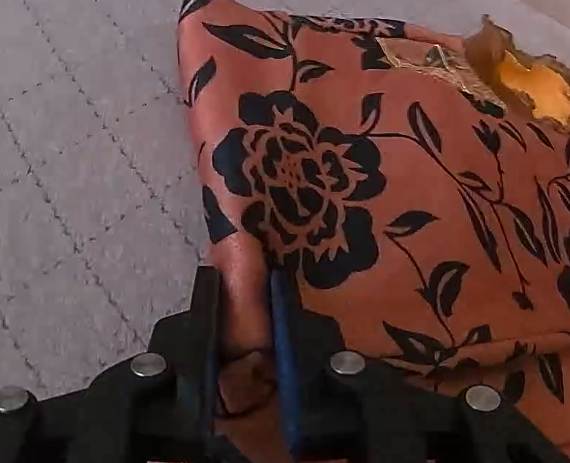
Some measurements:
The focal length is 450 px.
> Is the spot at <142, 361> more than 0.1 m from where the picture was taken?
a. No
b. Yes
a.
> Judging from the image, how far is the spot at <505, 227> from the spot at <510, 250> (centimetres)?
1.1 cm.
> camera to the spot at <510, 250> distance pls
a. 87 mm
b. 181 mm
b.
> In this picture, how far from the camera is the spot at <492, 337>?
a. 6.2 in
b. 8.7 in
a.
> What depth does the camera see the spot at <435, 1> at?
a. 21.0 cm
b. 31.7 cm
b.
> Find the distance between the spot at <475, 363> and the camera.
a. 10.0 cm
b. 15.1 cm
b.
